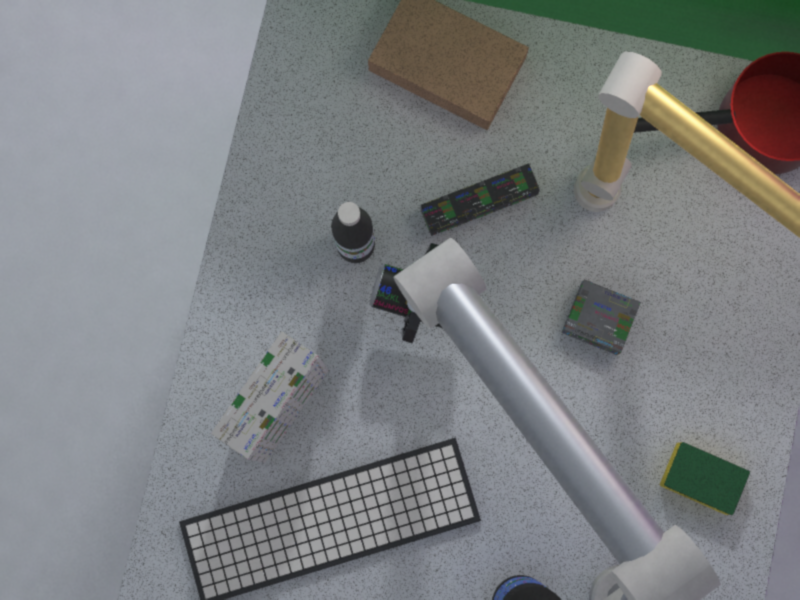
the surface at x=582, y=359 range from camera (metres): 1.95
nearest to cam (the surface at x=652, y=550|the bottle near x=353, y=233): surface at x=652, y=550
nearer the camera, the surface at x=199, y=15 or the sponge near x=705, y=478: sponge near x=705, y=478
